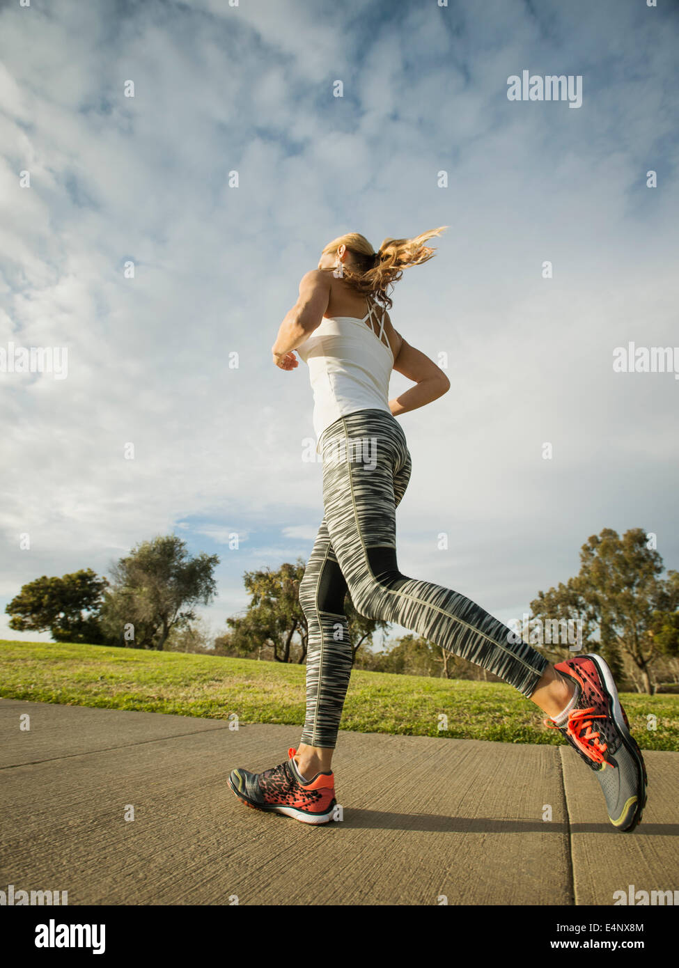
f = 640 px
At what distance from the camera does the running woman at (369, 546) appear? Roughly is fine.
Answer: About 1.30 metres.
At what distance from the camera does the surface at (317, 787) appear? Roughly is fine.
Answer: About 1.38 metres.
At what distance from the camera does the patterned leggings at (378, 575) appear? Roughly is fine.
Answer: About 1.28 metres.
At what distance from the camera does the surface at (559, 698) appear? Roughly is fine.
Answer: About 1.12 metres.
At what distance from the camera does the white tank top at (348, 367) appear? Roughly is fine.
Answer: About 1.48 metres.
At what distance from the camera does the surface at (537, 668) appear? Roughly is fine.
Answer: About 1.12 metres.
